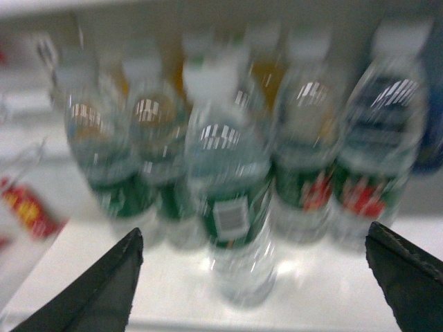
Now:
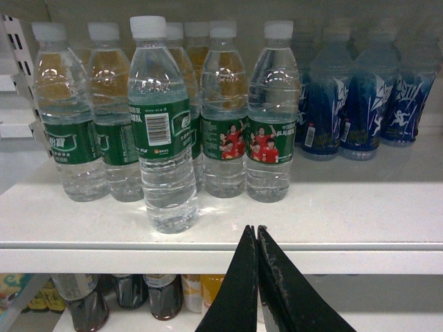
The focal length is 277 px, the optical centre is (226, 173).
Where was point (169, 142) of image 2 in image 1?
[246, 229]
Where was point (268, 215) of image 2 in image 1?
[364, 278]
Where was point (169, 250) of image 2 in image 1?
out of view
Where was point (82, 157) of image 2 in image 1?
[132, 211]
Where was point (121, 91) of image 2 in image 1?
[173, 144]
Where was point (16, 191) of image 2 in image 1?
[68, 235]
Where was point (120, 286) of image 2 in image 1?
hidden
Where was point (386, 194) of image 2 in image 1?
out of view
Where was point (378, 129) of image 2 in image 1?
out of view
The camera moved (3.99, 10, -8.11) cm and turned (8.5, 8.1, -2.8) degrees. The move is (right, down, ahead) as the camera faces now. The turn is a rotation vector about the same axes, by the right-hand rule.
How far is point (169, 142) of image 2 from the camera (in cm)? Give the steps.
In image 1: (246, 229)
Lens distortion: small
Corrected for the turn = (246, 229) rotated by (-8.5, -8.1, 2.8) degrees = (203, 274)
Disparity in y = 274 − 142 = 132 px
Pixels from centre = 274 − 173 = 101 px
Depth = (focal length × move down − pixels from centre × move ahead) ÷ disparity = (277 × 10 − 101 × (-8.11)) ÷ 132 = (2770 − (-819.11)) ÷ 132 = 3589.11 ÷ 132 = 27.2 cm
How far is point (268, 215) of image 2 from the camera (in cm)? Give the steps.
In image 1: (364, 278)
Lens distortion: small
Corrected for the turn = (364, 278) rotated by (-8.5, -8.1, 2.8) degrees = (320, 326)
Disparity in y = 326 − 215 = 111 px
Pixels from centre = 326 − 173 = 153 px
Depth = (focal length × move down − pixels from centre × move ahead) ÷ disparity = (277 × 10 − 153 × (-8.11)) ÷ 111 = (2770 − (-1240.83)) ÷ 111 = 4010.83 ÷ 111 = 36.1 cm
